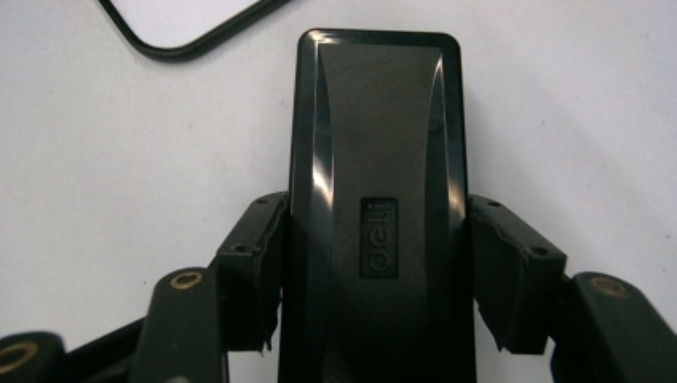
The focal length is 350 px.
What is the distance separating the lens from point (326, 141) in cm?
8.4

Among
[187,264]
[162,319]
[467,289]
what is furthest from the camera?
[187,264]

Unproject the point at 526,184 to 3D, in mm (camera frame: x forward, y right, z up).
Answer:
(122, 67, 2)

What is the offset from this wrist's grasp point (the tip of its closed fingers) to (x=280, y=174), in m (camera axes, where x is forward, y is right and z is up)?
(0.010, -0.029, 0.012)

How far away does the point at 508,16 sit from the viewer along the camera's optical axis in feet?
0.442

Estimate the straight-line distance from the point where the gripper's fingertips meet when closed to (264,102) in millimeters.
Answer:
55

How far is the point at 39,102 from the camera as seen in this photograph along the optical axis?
128 millimetres

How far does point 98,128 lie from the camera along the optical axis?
12.6cm

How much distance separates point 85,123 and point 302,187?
0.319ft

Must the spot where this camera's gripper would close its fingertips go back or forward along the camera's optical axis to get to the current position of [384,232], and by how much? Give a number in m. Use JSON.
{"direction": "back", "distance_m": 0.032}

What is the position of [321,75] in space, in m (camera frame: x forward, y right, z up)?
(0.087, -0.004, 0.029)

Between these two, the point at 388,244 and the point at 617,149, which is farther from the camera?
the point at 617,149

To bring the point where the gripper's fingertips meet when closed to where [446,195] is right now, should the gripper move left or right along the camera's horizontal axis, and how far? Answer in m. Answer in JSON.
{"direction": "right", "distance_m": 0.017}

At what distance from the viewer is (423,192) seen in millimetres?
82

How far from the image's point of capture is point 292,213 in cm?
8.3

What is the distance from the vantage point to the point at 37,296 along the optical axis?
0.115 metres

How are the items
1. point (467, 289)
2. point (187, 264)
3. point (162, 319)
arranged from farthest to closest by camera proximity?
point (187, 264) > point (467, 289) > point (162, 319)

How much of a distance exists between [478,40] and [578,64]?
0.039m

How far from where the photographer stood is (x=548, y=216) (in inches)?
4.75

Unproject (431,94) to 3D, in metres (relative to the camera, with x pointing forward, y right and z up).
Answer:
(0.087, 0.024, 0.024)

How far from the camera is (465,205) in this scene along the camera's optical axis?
8.3 centimetres

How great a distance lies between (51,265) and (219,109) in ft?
0.255

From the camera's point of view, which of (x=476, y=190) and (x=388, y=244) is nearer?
(x=388, y=244)

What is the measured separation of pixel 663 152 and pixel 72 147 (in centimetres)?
21.4

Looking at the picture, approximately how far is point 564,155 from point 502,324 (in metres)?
0.084

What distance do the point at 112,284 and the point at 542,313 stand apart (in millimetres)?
125
